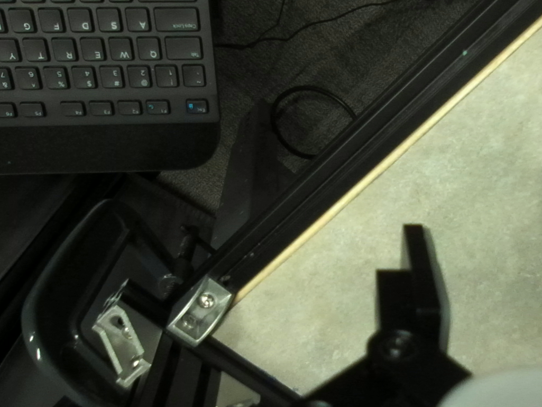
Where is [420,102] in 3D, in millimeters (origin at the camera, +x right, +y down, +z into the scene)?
(71, -48, 265)

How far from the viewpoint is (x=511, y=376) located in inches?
3.00

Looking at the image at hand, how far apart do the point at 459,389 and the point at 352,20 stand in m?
1.18

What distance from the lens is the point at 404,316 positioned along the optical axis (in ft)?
0.39

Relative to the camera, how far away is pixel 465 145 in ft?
0.88

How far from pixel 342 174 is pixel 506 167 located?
8.3 centimetres

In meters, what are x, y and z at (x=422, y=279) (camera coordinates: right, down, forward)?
(0.032, 0.016, 0.118)

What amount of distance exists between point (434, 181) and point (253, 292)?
114 mm

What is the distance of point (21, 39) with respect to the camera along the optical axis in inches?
18.34

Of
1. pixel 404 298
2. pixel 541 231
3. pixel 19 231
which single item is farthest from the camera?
pixel 19 231

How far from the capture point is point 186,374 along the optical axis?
0.30 m

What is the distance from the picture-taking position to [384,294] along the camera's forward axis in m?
0.13

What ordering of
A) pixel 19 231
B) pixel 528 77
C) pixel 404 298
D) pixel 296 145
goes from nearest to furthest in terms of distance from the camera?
1. pixel 404 298
2. pixel 528 77
3. pixel 19 231
4. pixel 296 145

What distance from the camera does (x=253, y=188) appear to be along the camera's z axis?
702 mm

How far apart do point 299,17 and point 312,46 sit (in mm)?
64

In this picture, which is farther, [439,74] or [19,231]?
[19,231]

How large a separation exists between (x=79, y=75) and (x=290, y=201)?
10.35 inches

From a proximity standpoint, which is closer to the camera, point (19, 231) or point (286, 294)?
point (286, 294)

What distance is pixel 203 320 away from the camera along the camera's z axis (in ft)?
1.04

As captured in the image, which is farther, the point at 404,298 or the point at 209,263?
the point at 209,263

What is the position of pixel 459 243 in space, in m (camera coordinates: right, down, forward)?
(0.101, 0.021, 0.293)

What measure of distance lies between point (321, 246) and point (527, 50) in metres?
0.14

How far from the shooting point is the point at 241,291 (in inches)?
12.34
